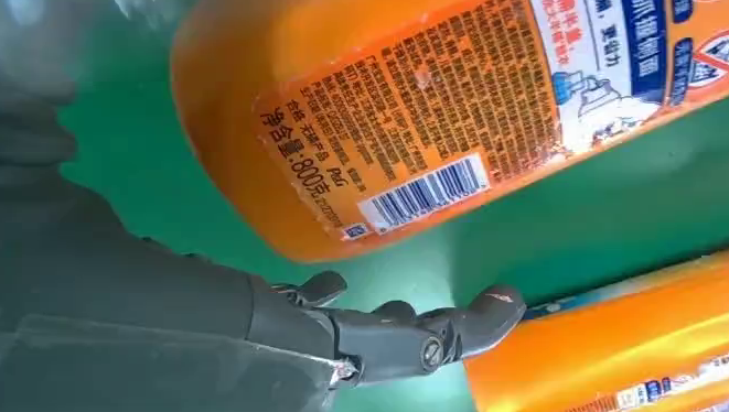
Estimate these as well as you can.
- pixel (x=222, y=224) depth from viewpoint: 21.6 centimetres
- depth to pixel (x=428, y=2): 9.0 centimetres
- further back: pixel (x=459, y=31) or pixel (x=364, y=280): Pixel (x=364, y=280)
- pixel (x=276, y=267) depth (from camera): 24.6 centimetres
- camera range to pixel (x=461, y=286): 28.5 centimetres
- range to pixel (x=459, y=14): 9.0 centimetres
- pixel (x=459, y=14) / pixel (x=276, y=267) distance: 18.1 centimetres
